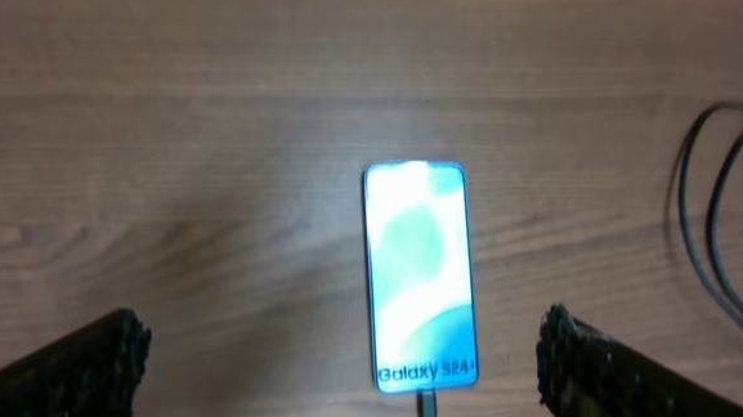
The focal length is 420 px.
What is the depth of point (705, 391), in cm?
6.1
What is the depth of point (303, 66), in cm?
31.2
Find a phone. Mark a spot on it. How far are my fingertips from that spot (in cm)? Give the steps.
Where the fingertips would meet: pixel (343, 334), depth: about 9.5 cm
Phone: pixel (419, 268), depth: about 29.8 cm
Forward = object depth - fingertip depth = 29.8 - 9.5 = 20.3 cm
Right of the fingertips: about 5.2 cm
Down from the fingertips: about 2.5 cm
Total distance = sqrt(forward^2 + right^2 + down^2) = sqrt(20.3^2 + 5.2^2 + 2.5^2) = 21.1 cm
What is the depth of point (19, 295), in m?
0.266
